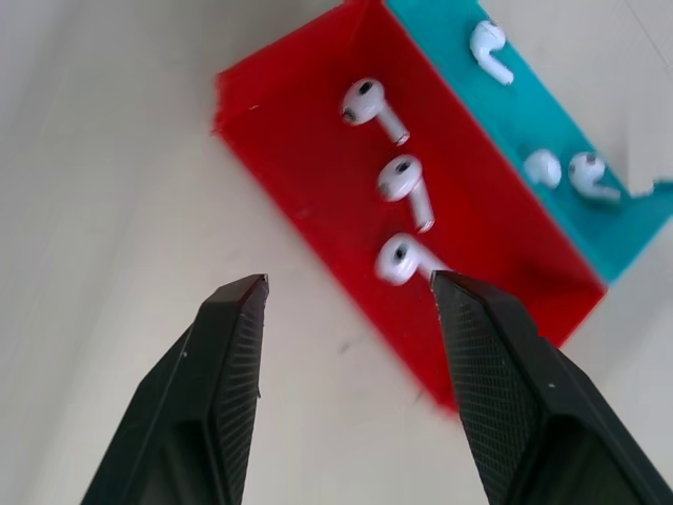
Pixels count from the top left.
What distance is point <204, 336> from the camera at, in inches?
2.7 in

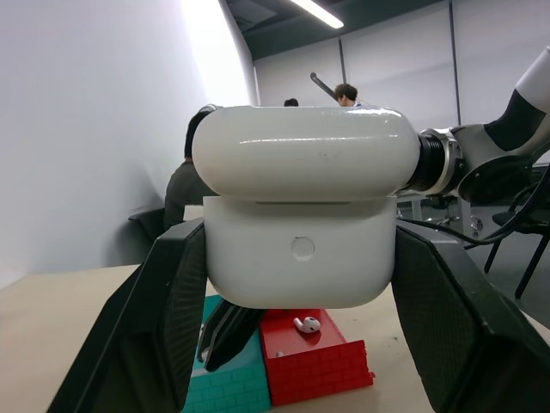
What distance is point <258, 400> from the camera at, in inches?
9.0 in

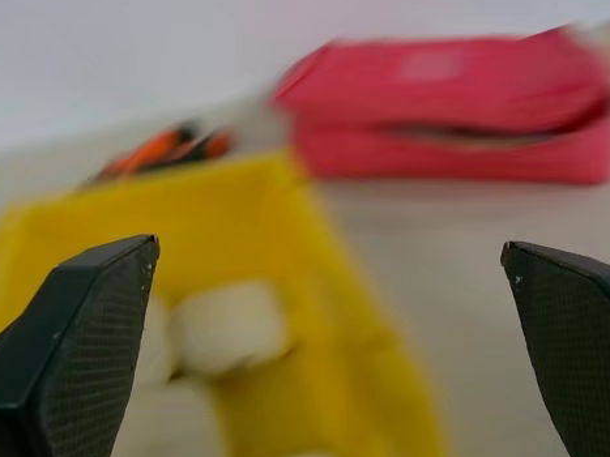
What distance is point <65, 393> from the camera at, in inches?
2.4 in

